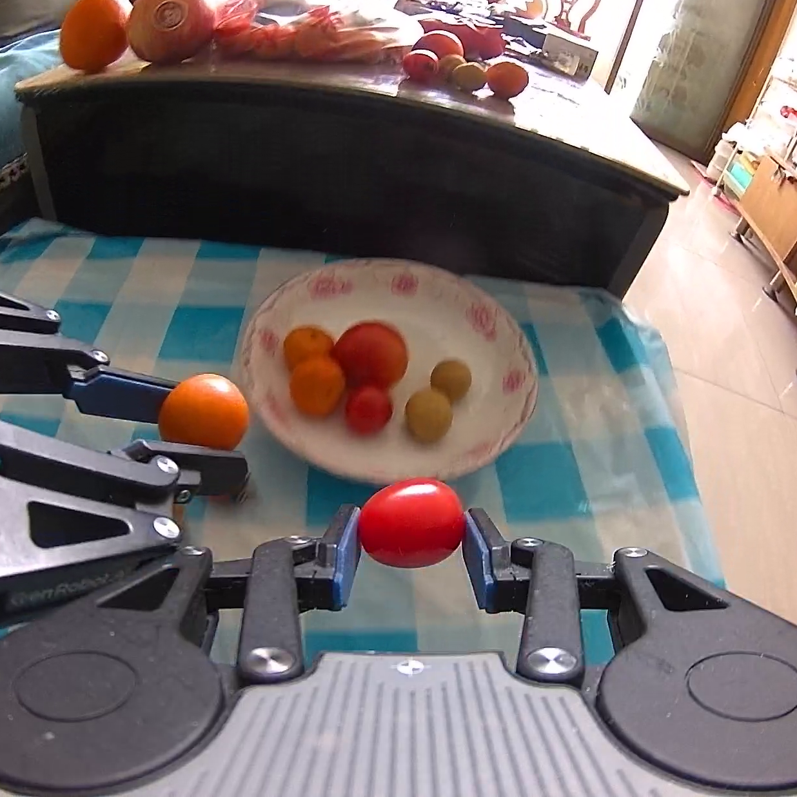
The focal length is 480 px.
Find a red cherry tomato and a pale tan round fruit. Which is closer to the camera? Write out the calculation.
Red cherry tomato: at (413, 521), depth ~ 12.3 cm
Pale tan round fruit: at (428, 411), depth ~ 26.1 cm
Compare the depths: 12.3 < 26.1
Closer to the camera: red cherry tomato
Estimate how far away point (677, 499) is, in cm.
26.1
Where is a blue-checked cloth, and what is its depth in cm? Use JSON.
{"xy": [596, 475], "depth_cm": 27.7}
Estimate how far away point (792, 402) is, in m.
0.837
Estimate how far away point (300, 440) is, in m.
0.247
